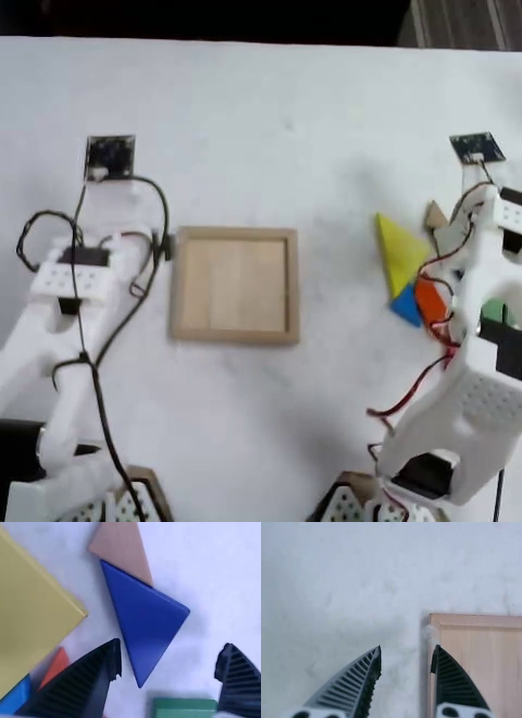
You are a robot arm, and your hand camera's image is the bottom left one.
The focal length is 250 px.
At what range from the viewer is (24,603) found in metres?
0.113

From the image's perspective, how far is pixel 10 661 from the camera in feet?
0.402

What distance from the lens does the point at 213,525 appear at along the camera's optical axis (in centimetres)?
10.8

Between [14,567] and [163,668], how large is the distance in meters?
0.083

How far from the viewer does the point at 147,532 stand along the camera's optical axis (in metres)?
0.108

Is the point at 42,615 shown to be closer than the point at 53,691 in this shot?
No

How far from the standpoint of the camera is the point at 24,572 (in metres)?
0.108

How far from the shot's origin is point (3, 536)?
10.4 centimetres

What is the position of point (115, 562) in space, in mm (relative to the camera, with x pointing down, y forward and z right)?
(-25, 109, -6)

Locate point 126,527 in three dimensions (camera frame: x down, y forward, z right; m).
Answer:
(-0.038, 0.105, -0.002)

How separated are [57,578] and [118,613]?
0.103 ft

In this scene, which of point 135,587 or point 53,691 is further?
point 135,587

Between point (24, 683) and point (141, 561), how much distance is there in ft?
0.270

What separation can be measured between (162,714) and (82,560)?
0.086 metres

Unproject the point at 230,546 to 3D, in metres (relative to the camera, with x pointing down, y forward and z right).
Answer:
(-0.033, 0.111, 0.044)

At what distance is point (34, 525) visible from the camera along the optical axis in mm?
105

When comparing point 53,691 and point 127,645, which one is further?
point 127,645

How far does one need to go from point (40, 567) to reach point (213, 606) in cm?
8.0

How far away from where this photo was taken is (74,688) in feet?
0.306

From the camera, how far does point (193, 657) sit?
12.7 cm

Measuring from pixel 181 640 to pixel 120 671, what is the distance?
32mm
